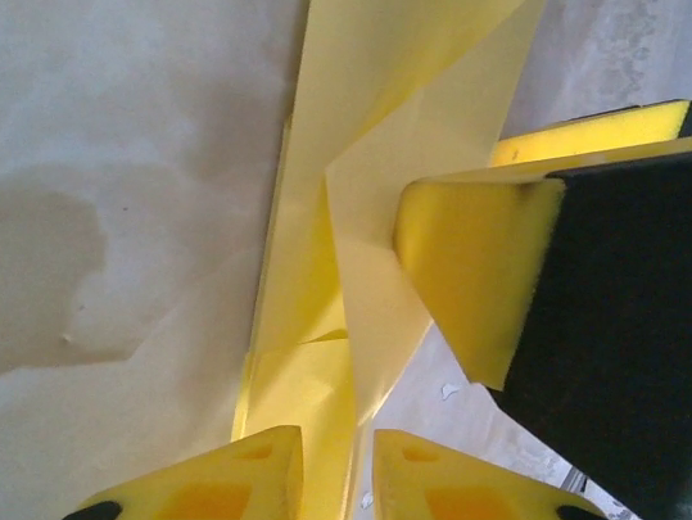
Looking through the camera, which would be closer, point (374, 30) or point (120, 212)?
point (120, 212)

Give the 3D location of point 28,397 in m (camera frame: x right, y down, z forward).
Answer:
(-0.042, 0.018, 0.065)

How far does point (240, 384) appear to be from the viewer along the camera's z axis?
9.7 cm

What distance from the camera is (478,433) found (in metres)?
0.231

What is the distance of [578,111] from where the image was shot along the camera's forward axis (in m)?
0.253

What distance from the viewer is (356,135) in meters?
0.105

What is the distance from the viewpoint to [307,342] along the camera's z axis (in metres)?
0.106

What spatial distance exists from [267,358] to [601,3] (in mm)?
249

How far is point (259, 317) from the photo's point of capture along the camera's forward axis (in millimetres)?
96

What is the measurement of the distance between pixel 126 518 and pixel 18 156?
4.5cm

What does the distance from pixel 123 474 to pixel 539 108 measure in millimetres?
195

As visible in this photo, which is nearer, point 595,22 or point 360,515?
point 360,515

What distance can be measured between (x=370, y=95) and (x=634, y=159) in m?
0.057

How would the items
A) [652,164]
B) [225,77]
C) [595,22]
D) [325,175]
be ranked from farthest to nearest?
[595,22] → [325,175] → [225,77] → [652,164]

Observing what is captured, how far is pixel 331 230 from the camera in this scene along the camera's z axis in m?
0.104

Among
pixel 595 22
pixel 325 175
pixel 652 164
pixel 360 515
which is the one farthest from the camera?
pixel 595 22

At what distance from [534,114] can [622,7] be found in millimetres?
139

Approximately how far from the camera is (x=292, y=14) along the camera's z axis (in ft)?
0.290

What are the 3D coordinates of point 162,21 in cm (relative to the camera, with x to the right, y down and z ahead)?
(-2.5, -3.3, 6.9)

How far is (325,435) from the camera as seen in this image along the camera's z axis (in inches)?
4.37

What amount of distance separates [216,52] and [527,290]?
0.058m

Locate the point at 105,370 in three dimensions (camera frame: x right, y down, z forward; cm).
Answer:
(-3.5, 1.6, 7.3)

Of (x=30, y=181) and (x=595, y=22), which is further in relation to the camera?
(x=595, y=22)
